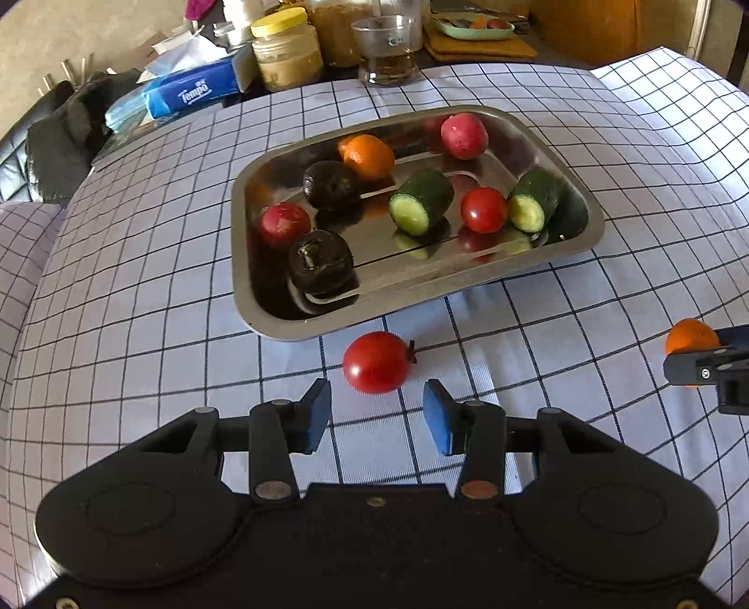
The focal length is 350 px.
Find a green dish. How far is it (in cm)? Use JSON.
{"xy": [472, 25], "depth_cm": 41.3}
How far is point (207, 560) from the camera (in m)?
0.039
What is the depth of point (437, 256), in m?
0.238
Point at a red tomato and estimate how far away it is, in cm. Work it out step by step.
Location: (378, 360)
Endpoints: (344, 353), (410, 372)
Apparent size = √((410 − 344)² + (372 − 353)²) = 69 px
Real size ≈ 3.6 cm
Distance from the camera = focal length × real size ÷ apparent size = 350 × 3.6 ÷ 69 = 18.3 cm
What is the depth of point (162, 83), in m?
0.360
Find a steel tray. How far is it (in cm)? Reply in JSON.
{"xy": [281, 323], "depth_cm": 18.7}
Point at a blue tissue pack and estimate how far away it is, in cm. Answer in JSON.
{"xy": [195, 92], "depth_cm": 37.7}
